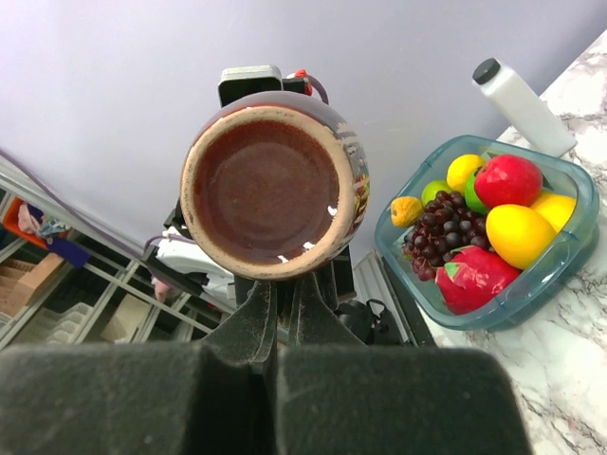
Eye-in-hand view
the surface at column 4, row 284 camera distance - 2.19 m
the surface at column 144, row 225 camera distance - 0.78 m
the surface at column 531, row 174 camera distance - 0.46 m
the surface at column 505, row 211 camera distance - 0.44 m
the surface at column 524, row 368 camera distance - 0.43 m
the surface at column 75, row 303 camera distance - 2.39 m
